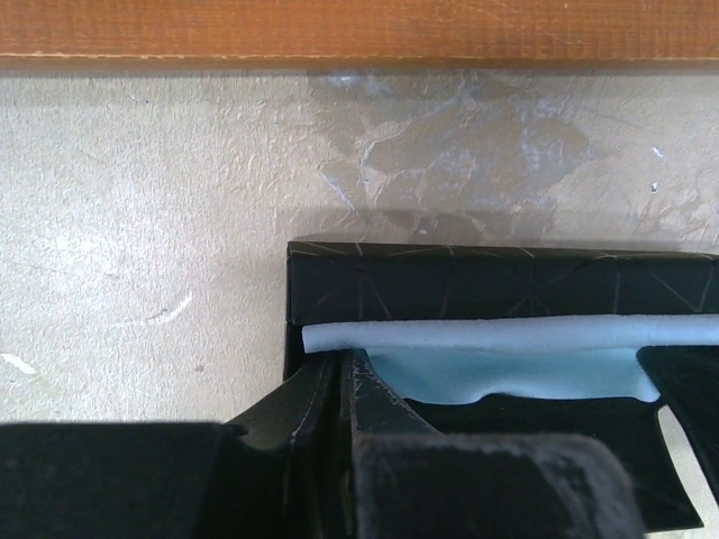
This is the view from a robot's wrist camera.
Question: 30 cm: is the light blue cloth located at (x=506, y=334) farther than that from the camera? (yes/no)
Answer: No

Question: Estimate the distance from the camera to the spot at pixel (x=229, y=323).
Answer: 14.6 cm from the camera.

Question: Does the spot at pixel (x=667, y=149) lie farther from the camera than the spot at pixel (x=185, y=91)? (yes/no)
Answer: Yes

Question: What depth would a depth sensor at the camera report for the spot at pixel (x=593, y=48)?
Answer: Its depth is about 12.7 cm.

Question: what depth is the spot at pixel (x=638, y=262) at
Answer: The depth is 13.4 cm.

